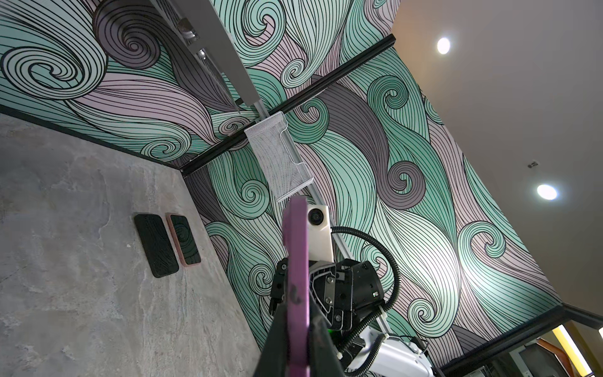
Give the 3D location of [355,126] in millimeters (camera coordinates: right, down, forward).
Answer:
(221, -241, 808)

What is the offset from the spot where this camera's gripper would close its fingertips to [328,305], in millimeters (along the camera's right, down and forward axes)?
(35, 65, 141)

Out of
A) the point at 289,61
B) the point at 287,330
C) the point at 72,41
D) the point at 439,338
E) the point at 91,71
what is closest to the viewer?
the point at 287,330

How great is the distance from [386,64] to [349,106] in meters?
0.209

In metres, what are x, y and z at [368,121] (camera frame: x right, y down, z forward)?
(0.272, -0.256, 0.804)

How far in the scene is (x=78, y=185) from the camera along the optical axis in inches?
16.37

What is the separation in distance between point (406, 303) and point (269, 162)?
661mm

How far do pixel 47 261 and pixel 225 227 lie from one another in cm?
53.3

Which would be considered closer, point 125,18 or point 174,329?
point 125,18

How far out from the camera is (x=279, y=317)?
0.278 feet

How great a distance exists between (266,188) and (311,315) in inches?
30.03

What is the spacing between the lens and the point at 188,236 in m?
0.635

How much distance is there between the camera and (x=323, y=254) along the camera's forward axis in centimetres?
28.2

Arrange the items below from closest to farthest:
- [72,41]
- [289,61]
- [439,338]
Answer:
[72,41] < [289,61] < [439,338]

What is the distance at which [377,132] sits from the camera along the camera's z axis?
797 mm

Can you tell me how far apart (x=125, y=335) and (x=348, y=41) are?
920 millimetres

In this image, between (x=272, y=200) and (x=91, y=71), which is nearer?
(x=91, y=71)

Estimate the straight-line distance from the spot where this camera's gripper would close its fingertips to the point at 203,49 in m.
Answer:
0.372

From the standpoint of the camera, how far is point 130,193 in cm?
52.7

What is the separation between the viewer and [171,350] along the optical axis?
0.421m

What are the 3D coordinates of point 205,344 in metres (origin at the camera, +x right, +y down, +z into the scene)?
(-0.220, 0.337, 0.506)

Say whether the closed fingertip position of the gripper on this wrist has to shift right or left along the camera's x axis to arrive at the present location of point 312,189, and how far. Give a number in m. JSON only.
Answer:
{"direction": "right", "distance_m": 0.056}

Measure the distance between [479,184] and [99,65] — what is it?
1088 millimetres

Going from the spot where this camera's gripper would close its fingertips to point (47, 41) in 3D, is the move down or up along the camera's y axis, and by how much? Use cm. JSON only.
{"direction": "up", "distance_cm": 28.5}

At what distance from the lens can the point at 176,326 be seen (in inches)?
18.15

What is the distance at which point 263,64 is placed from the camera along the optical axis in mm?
614
